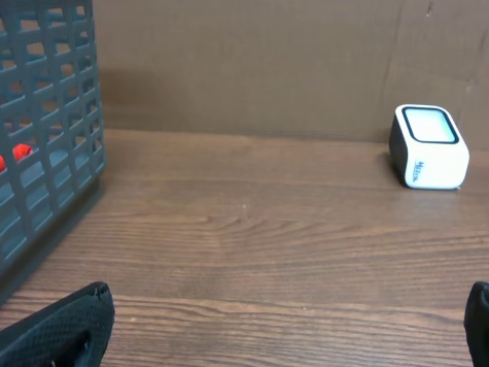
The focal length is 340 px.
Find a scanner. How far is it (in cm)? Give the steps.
Location: (429, 146)
Edge pixels: (389, 146), (466, 146)
Size in pixels = 466 - 389 = 77 px
Real size: about 10.9 cm
Depth = focal length * real size / size in pixels = 340 * 10.9 / 77 = 48.1 cm
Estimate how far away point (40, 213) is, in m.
0.294
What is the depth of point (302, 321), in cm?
27.8
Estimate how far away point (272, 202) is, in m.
0.427
